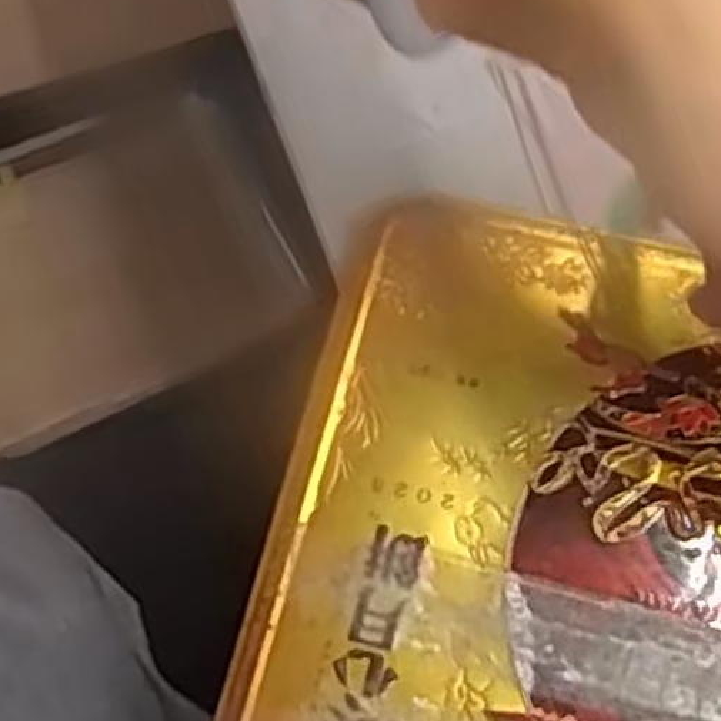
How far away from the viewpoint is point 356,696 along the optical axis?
0.969 ft

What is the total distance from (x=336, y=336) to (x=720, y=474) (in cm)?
12.0

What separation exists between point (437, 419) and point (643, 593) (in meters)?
0.076

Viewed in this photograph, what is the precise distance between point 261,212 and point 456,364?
677 mm

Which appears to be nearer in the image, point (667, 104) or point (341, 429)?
point (667, 104)

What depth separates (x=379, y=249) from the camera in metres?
0.335

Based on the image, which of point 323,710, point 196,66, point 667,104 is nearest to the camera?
point 667,104

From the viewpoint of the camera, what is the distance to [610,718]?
288 mm

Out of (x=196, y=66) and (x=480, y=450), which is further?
(x=196, y=66)

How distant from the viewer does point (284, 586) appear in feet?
1.005

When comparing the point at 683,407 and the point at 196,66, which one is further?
the point at 196,66

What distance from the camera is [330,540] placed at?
0.309 m

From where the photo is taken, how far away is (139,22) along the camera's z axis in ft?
4.617

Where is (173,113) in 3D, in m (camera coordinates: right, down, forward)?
(-0.166, -0.220, 0.978)

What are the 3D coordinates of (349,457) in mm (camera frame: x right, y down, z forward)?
(-3, 28, 317)

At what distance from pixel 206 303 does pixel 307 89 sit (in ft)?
1.920

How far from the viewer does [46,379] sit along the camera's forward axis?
0.949m

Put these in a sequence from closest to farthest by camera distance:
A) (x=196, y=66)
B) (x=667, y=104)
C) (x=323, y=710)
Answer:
(x=667, y=104) < (x=323, y=710) < (x=196, y=66)

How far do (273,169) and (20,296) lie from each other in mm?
246

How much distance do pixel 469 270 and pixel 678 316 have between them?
6.5cm

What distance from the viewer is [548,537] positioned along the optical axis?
0.996ft

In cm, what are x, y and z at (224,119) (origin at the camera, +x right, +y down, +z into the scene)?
(-12.0, -21.5, 97.7)

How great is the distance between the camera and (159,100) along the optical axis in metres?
0.977
